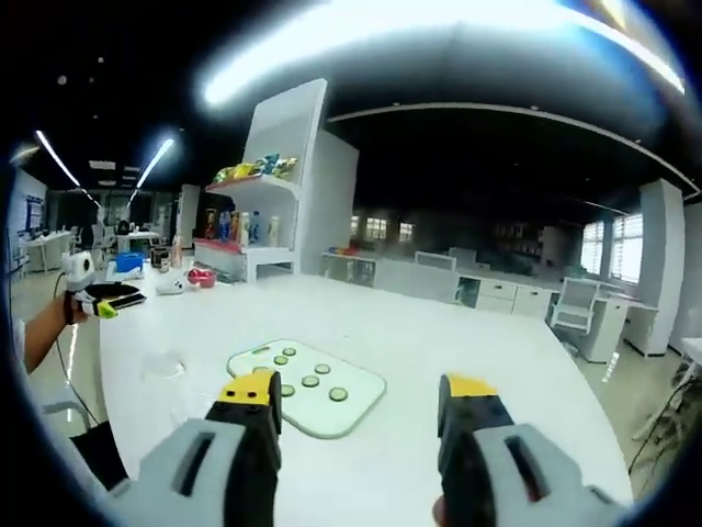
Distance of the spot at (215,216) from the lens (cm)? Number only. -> 127.0
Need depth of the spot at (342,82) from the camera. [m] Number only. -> 2.239
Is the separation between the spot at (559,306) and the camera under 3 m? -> Yes
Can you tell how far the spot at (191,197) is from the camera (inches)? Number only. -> 200.0
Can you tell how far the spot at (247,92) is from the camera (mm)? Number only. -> 2218
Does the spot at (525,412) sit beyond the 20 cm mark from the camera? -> Yes
